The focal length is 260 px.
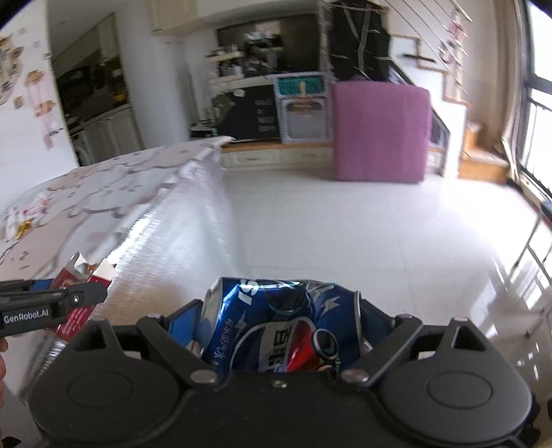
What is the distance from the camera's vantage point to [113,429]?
3.4 cm

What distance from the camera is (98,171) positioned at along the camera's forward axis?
64.5 cm

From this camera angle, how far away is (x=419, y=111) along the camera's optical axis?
1.46m

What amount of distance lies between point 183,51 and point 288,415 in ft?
9.36

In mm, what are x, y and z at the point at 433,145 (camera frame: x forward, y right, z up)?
(1766, 1252, 777)

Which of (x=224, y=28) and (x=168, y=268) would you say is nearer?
(x=168, y=268)

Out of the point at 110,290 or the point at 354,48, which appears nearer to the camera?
the point at 110,290

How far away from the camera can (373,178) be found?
1.83m

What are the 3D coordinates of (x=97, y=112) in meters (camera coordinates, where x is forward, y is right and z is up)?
(2.274, -2.271, 1.564)

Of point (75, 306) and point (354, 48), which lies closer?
point (75, 306)

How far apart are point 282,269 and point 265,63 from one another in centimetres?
166.1

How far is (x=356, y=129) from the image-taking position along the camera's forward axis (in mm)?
1639

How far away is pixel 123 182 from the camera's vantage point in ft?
1.62

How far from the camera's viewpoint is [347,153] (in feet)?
5.79

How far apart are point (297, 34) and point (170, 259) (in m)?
2.28

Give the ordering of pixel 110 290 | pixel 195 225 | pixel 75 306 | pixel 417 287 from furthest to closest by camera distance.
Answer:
pixel 417 287
pixel 195 225
pixel 110 290
pixel 75 306

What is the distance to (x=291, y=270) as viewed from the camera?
127.9cm

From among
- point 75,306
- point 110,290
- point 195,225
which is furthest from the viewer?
point 195,225

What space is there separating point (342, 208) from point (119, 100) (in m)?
2.43

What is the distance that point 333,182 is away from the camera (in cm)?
193.5

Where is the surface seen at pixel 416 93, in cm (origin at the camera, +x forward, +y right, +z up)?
(139.4, 92.9, 100.9)

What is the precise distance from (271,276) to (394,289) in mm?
594

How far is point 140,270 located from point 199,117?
251.5cm
